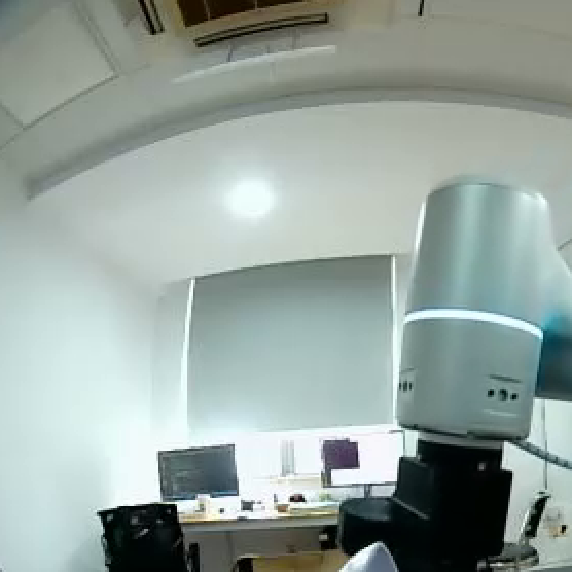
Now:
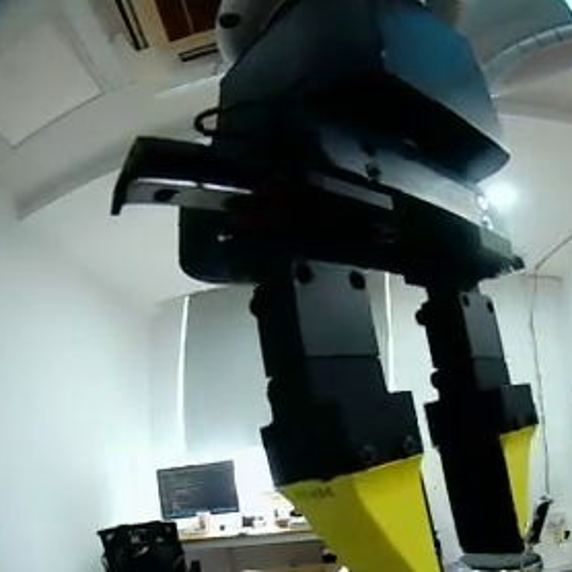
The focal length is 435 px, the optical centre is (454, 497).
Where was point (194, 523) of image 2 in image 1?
[194, 506]
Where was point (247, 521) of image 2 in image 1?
[247, 505]
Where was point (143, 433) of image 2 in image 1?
[144, 415]
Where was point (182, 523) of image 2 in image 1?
[181, 506]
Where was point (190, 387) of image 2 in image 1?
[194, 370]
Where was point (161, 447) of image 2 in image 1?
[162, 429]
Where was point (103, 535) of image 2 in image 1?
[103, 516]
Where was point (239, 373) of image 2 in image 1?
[243, 356]
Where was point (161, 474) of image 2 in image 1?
[162, 455]
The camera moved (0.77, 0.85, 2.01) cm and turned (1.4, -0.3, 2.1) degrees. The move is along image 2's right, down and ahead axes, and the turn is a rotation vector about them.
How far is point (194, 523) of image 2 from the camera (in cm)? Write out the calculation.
Match in image 1: (194, 506)
Lens distortion: too large to triangulate
Estimated depth ~ 230.8 cm
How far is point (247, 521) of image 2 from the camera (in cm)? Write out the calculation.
Match in image 1: (247, 505)
Lens distortion: too large to triangulate
Estimated depth ~ 234.2 cm
